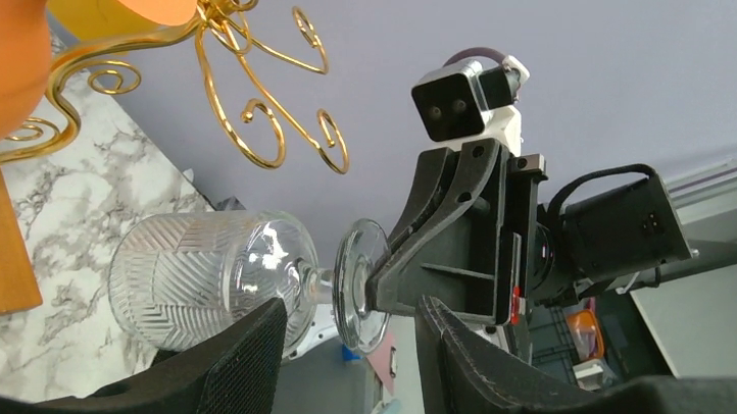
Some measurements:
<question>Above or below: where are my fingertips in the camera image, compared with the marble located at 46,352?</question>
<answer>Above</answer>
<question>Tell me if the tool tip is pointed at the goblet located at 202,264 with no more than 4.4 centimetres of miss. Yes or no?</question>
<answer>No</answer>
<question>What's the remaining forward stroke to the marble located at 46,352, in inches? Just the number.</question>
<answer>4.5</answer>
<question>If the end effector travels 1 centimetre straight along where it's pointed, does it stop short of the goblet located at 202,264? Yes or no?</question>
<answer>Yes</answer>
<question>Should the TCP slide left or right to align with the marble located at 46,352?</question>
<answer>left</answer>
